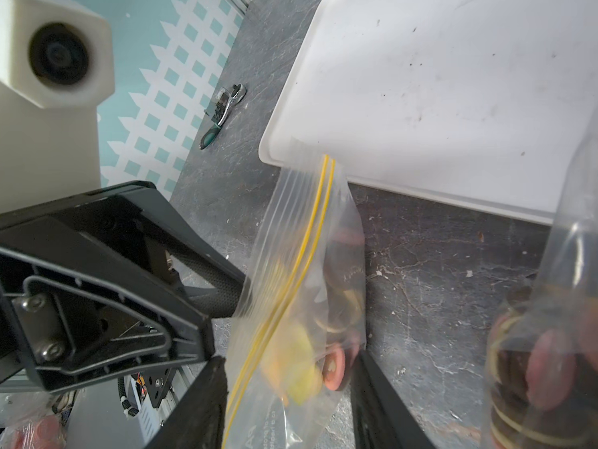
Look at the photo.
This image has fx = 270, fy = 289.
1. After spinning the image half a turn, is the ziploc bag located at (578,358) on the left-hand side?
yes
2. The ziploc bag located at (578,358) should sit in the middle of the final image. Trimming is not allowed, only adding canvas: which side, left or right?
right
